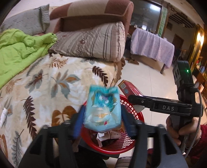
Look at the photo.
Question: Tell me which of the lilac-draped table @ (151, 45) and the blue cartoon snack packet @ (103, 110) is more distant from the lens.
Answer: lilac-draped table

Question: Give me the range from the camera to the red cigarette pack @ (130, 87). (Unit: mm) Number only.
Answer: 177

Question: I'm curious how wide the blue cartoon snack packet @ (103, 110) is. (Unit: mm) Number only.
Answer: 48

Question: Say the depth of the striped pillow @ (90, 41). (Unit: mm) Number only.
Answer: 455

